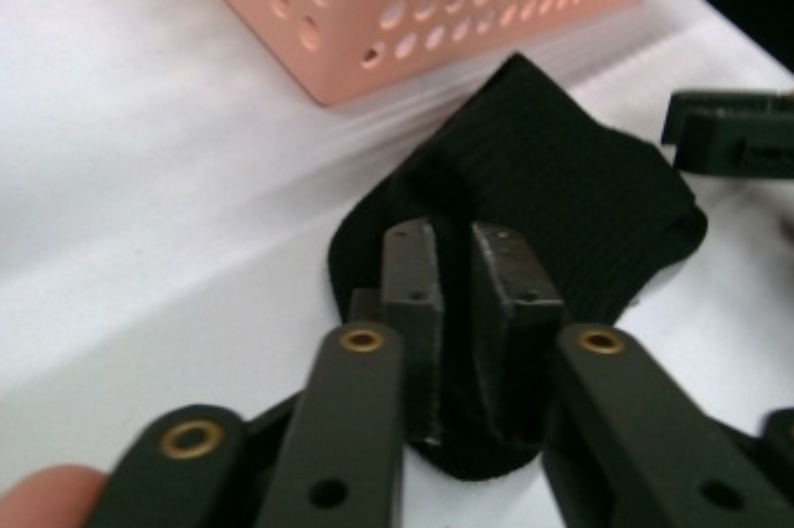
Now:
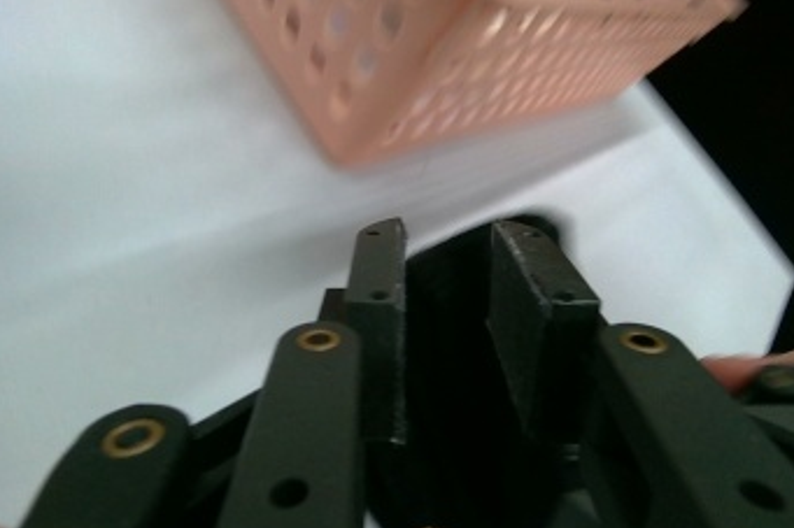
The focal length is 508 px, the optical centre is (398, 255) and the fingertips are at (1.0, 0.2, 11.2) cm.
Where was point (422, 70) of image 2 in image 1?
out of view
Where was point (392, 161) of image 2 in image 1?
[382, 92]
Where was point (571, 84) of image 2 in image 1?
out of view
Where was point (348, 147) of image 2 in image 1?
[328, 83]
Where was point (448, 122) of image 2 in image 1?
[435, 37]
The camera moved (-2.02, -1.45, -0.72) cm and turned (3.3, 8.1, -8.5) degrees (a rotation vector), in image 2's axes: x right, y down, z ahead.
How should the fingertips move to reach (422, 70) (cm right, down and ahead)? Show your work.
Match in image 1: out of view, so can't triangulate
Depth ≈ 13.6 cm
Right of the camera = (x − centre x) × depth / focal length = (422 − 398) × 13.6 / 508 = 0.6 cm
Down from the camera = (y − centre y) × depth / focal length = (70 − 255) × 13.6 / 508 = -5.0 cm
From the fingertips = (right, down, depth) − fingertips = (0.6, -5.0, 13.6) − (1.0, 0.2, 11.2) = (-0.4, -5.2, 2.4) cm
Between the fingers? no
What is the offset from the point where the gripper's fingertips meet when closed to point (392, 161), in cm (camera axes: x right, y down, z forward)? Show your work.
Match in image 1: (382, 92)
Lens distortion: small
Corrected for the turn = (382, 92) rotated by (-3.3, -8.1, 8.5) degrees = (333, 116)
Parallax in x = 333 − 392 = -59 px
Pixels from centre = 333 − 398 = -65 px
Depth = (focal length × move right − pixels from centre × move ahead) / parallax = (508 × (-2.02) − (-65) × (-0.72)) / (-59) = (-1026.16 − 46.8) / (-59) = -1072.96 / (-59) = 18.2 cm
Right of the camera = (x − centre x) × depth / focal length = (392 − 398) × 18.2 / 508 = -0.2 cm
Down from the camera = (y − centre y) × depth / focal length = (161 − 255) × 18.2 / 508 = -3.4 cm
From the fingertips = (right, down, depth) − fingertips = (-0.2, -3.4, 18.2) − (1.0, 0.2, 11.2) = (-1.2, -3.6, 7.0) cm
Between the fingers? no
